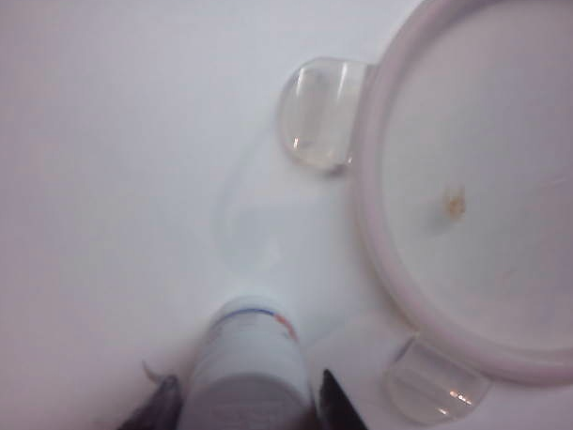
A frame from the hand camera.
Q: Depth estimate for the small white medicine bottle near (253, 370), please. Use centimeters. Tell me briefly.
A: About 9.6 cm from the camera.
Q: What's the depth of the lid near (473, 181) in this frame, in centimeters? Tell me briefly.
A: Estimated at 15.5 cm.
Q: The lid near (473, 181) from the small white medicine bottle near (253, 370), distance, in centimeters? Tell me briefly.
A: Approximately 10.7 cm.
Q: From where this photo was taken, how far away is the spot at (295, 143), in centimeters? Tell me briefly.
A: Close to 15.0 cm.
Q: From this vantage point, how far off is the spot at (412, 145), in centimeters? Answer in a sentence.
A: The camera is 15.3 cm from the spot at (412, 145).
